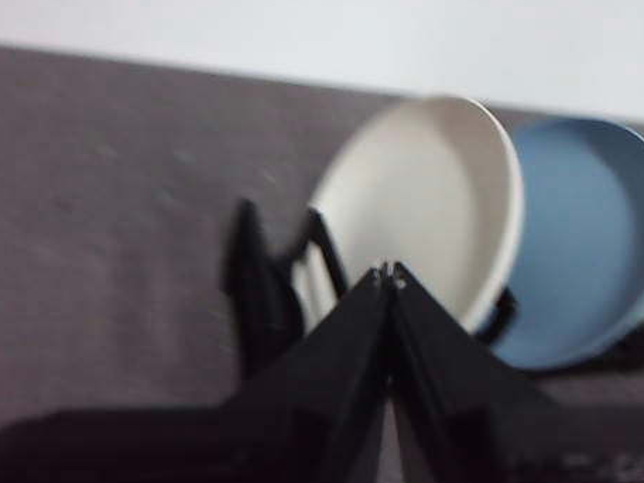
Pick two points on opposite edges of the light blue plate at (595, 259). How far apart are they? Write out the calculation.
True size: about 18.0 cm
Edges: (578, 360), (601, 120)
Size in pixels = sqrt((601 - 578)^2 + (360 - 120)^2) = 241 px
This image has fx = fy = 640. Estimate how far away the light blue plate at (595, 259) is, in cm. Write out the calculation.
Depth = focal length * true size / size in pixels = 640 * 18.0 / 241 = 47.8 cm
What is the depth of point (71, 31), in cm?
70.6
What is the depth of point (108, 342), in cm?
40.7
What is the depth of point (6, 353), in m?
0.379
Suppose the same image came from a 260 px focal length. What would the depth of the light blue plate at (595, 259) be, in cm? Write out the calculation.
Depth = focal length * true size / size in pixels = 260 * 18.0 / 241 = 19.4 cm
